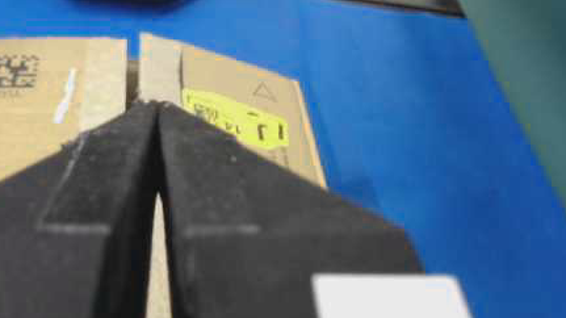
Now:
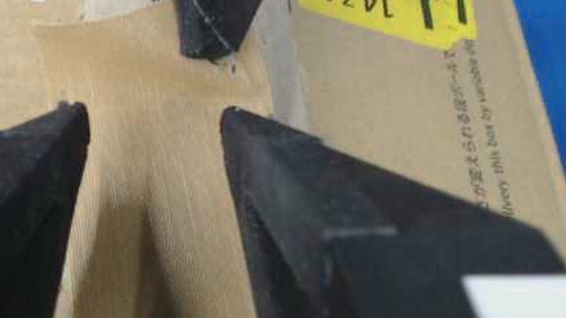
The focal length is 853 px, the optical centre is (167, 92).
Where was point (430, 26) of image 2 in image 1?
[262, 139]
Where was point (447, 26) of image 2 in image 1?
[272, 140]
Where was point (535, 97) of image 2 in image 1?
[318, 172]
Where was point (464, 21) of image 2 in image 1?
[282, 138]
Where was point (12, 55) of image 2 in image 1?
[45, 146]
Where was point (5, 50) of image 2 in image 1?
[42, 144]
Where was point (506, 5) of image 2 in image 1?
[307, 132]
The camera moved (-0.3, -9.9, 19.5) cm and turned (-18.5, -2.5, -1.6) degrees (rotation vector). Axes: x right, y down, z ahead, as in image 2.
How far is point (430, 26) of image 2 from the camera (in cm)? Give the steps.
Same point in image 1: (262, 139)
Lens distortion: small
Without the rotation = (262, 139) rotated by (18.5, 2.5, 1.6) degrees = (307, -139)
Parallax in y = -139 - 26 = -165 px
Pixels from centre = -139 - 92 = -231 px
Depth = (focal length * move down - pixels from centre * move ahead) / parallax = (853 * (-9.9) - (-231) * 19.5) / (-165) = (-8444.7 - (-4504.5)) / (-165) = -3940.2 / (-165) = 23.9 cm
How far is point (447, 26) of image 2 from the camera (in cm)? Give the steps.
Same point in image 1: (272, 140)
Lens distortion: small
Without the rotation = (272, 140) rotated by (18.5, 2.5, 1.6) degrees = (317, -138)
Parallax in y = -138 - 26 = -164 px
Pixels from centre = -138 - 92 = -230 px
Depth = (focal length * move down - pixels from centre * move ahead) / parallax = (853 * (-9.9) - (-230) * 19.5) / (-164) = (-8444.7 - (-4485)) / (-164) = -3959.7 / (-164) = 24.1 cm
